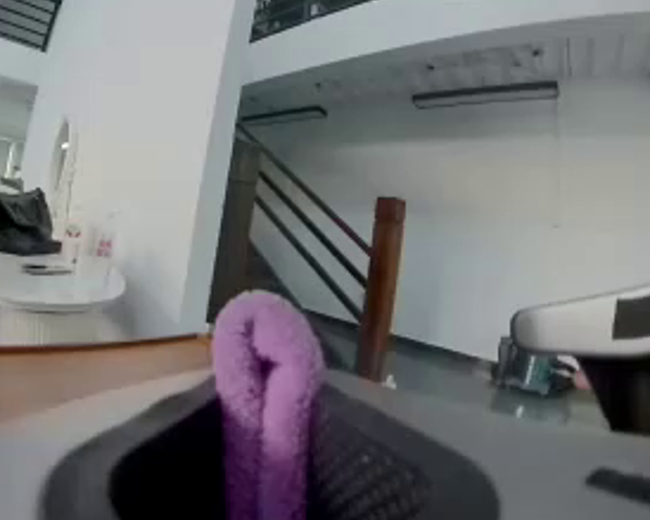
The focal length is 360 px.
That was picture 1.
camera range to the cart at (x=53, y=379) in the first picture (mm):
495
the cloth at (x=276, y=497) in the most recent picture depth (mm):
92
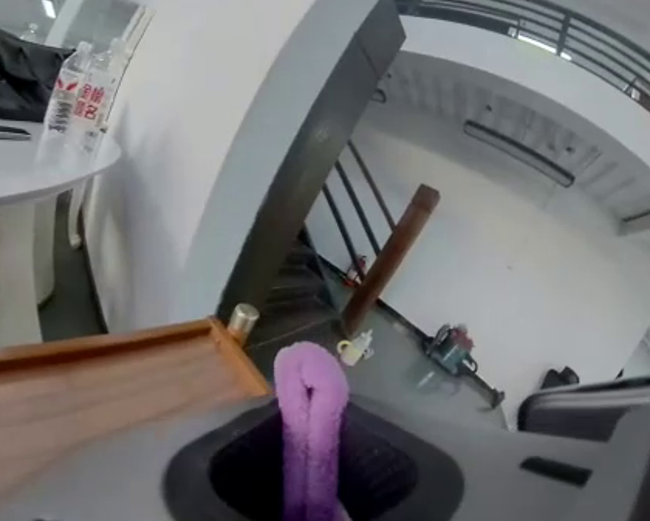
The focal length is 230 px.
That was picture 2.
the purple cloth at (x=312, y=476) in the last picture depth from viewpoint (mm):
76
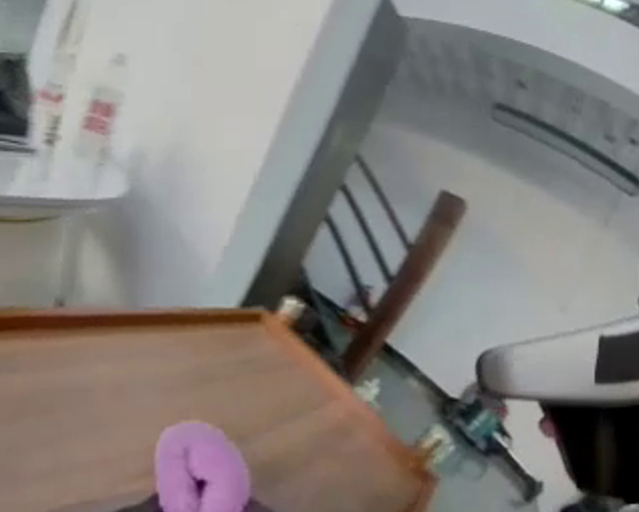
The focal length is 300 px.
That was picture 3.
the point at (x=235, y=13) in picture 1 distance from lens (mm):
934
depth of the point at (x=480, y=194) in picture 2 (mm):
2251
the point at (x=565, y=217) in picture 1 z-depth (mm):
2613
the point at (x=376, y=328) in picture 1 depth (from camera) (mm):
2107
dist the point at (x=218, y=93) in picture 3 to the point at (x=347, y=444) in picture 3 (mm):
525
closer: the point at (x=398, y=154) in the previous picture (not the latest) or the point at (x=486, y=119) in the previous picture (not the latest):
point at (x=486, y=119) in the previous picture (not the latest)
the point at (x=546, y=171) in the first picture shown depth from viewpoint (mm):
2667
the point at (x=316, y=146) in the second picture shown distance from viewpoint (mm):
413
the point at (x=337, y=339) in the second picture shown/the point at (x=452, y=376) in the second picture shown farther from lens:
point at (x=452, y=376) in the second picture shown
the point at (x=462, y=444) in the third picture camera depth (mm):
2145
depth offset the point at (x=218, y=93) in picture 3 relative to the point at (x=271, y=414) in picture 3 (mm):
243
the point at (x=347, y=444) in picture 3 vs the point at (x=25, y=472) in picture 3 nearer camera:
point at (x=25, y=472) in picture 3
